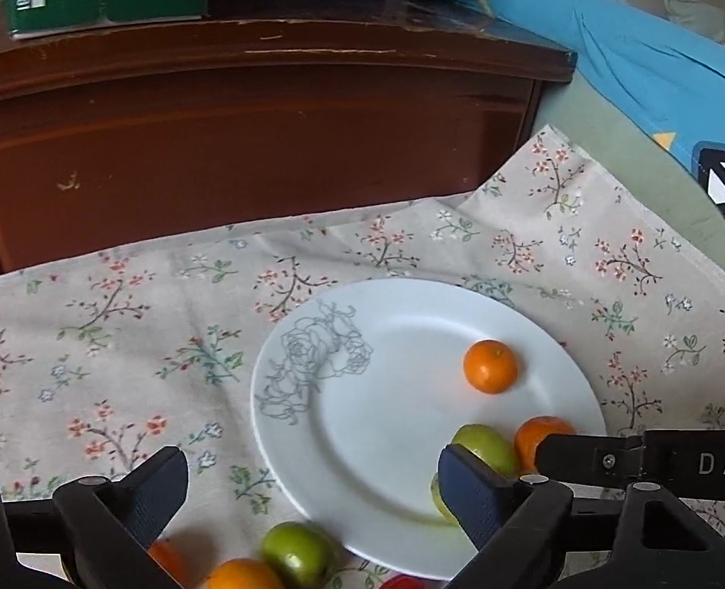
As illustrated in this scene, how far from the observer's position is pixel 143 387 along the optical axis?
0.265 m

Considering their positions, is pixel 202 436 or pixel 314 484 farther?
pixel 202 436

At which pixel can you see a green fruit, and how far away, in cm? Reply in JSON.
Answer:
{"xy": [299, 555], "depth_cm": 18.9}

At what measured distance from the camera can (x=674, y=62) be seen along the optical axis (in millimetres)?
310

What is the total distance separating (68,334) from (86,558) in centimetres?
25.9

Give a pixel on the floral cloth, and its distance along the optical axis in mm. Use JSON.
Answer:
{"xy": [36, 365], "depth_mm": 262}

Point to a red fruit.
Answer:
(401, 584)

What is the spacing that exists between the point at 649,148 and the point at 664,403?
19.3 centimetres

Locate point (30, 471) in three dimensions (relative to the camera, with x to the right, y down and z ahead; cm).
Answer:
(-16.8, 8.8, 21.2)

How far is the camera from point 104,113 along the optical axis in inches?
10.65

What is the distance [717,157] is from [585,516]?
0.332 m

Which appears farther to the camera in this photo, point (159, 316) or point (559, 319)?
point (559, 319)

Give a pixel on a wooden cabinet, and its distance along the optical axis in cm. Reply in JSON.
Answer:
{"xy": [244, 144], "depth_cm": 33.3}

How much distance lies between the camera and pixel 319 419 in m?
0.266

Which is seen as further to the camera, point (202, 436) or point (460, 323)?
point (460, 323)

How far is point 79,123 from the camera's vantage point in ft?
0.875

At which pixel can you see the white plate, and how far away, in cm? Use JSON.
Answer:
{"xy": [383, 406], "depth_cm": 28.2}

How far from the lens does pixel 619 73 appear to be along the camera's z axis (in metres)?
0.355

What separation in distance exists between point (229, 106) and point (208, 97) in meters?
0.016

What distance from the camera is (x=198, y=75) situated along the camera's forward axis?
0.284m

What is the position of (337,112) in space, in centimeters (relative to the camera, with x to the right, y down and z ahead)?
(-1.6, -12.9, 35.0)

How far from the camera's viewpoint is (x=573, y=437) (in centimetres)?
18.6
